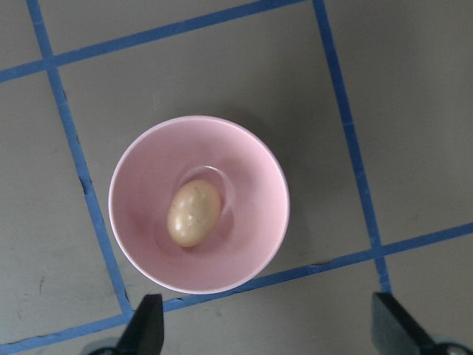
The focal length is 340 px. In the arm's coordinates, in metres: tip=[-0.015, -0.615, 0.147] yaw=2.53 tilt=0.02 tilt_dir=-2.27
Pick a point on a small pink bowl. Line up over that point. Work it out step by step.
Small pink bowl: pixel (251, 244)
Where the gripper would land: (253, 234)
Error right in the picture ≈ -0.002 m
Error up in the picture ≈ -0.008 m
Picture right, in the arm's axes = (cos(yaw), sin(yaw)) = (cos(2.53), sin(2.53)) = (-0.819, 0.574)
Picture up, in the arm's axes = (-sin(yaw), cos(yaw)) = (-0.574, -0.819)
Move = error right * picture right + error up * picture up = -0.002 * (-0.819, 0.574) + (-0.008) * (-0.574, -0.819) = (0.006, 0.005) m
Goal = tip + move = (-0.015, -0.615) + (0.006, 0.005) = (-0.009, -0.610) m
Distance to move = sqrt(0.006^2 + 0.005^2) = 0.008 m
Lined up before the move (within 0.02 m)? 0.008 < 0.02, so yes
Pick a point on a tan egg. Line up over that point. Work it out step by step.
Tan egg: pixel (194, 214)
Where the gripper would land: (253, 234)
Error right in the picture ≈ -0.049 m
Error up in the picture ≈ 0.019 m
Picture right, in the arm's axes = (cos(yaw), sin(yaw)) = (cos(2.53), sin(2.53)) = (-0.819, 0.574)
Picture up, in the arm's axes = (-sin(yaw), cos(yaw)) = (-0.574, -0.819)
Move = error right * picture right + error up * picture up = -0.049 * (-0.819, 0.574) + 0.019 * (-0.574, -0.819) = (0.029, -0.044) m
Goal = tip + move = (-0.015, -0.615) + (0.029, -0.044) = (0.014, -0.659) m
Distance to move = sqrt(0.029^2 + (-0.044)^2) = 0.053 m
Lined up before the move (within 0.02 m)? 0.053 >= 0.02, so no
